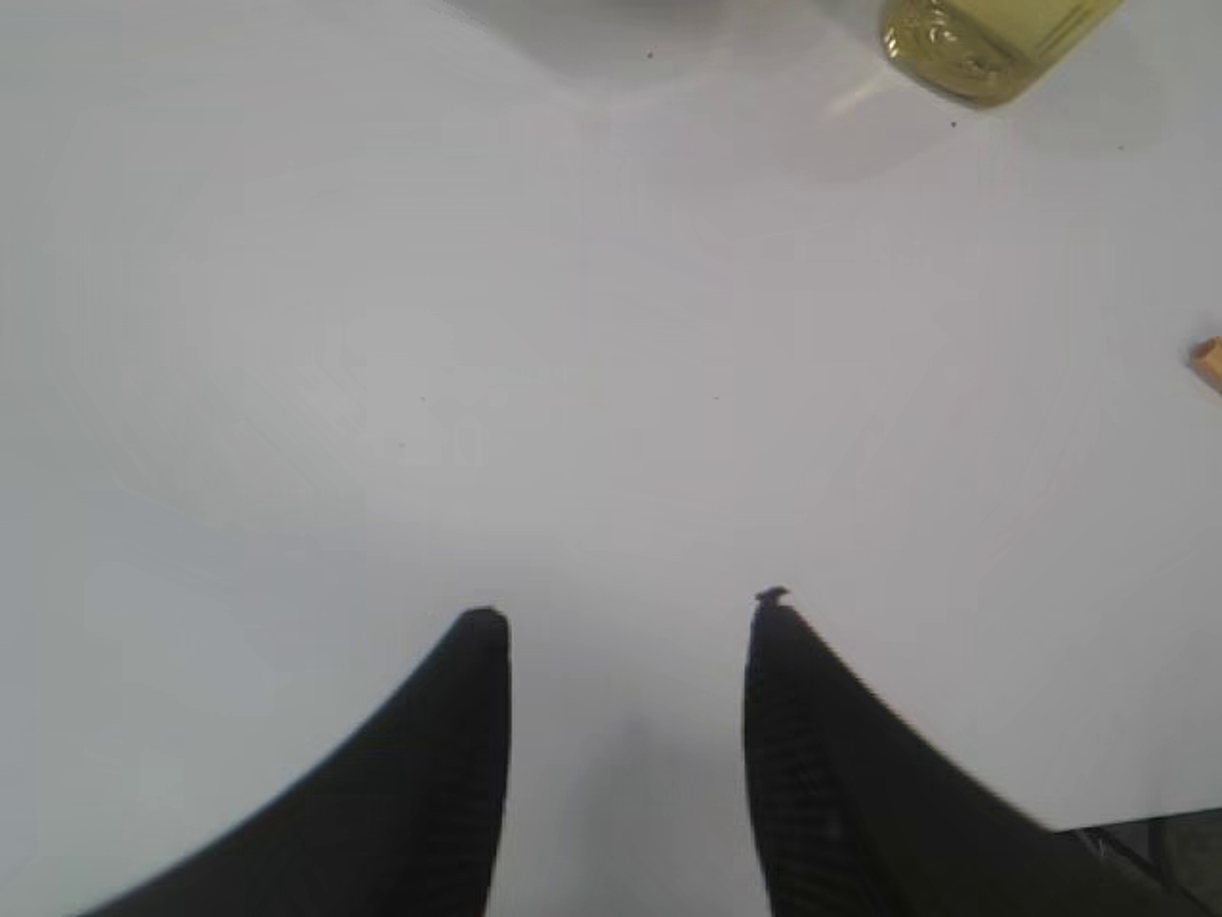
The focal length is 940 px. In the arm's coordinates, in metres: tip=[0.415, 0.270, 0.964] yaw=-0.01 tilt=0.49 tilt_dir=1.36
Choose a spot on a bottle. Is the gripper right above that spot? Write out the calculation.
Bottle: at (982, 48)
Where the gripper would land: (557, 587)
Gap right in the image ≈ 0.146 m
Gap up in the image ≈ 0.188 m
Image right, in the arm's axes = (cos(yaw), sin(yaw)) = (cos(-0.01), sin(-0.01)) = (1.000, -0.010)
Image up, in the arm's axes = (-sin(yaw), cos(yaw)) = (0.010, 1.000)
Move = gap right × image right + gap up × image up = 0.146 × (1.000, -0.010) + 0.188 × (0.010, 1.000) = (0.148, 0.187) m
Target = tip + move = (0.415, 0.270) + (0.148, 0.187) = (0.563, 0.457) m
Distance to move = √(0.148² + 0.187²) = 0.238 m
Lined up (within 0.02 m)? 0.238 ≥ 0.02, so no
